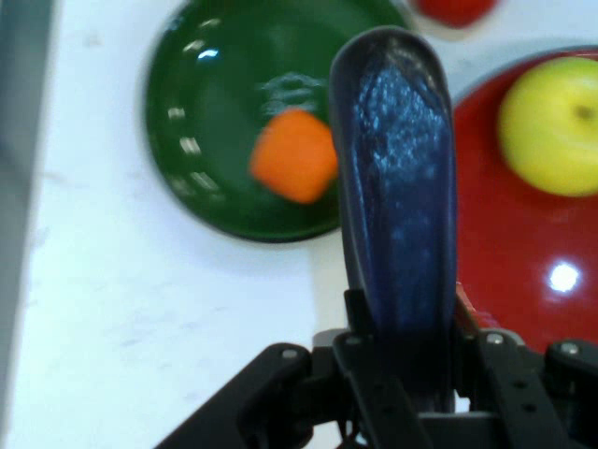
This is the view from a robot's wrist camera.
Estimate depth: the spot at pixel (263, 175). [centimeters] Just the number. -> 39.3
What depth would a depth sensor at the camera report for the spot at pixel (577, 166)? [centimeters] Just the number. -> 33.6
Which lies at a shorter distance from the camera: the spot at pixel (478, 55) or the spot at pixel (87, 55)? -> spot at pixel (478, 55)
Depth to the spot at pixel (187, 389), please. [centimeters] Just the number. -> 43.1
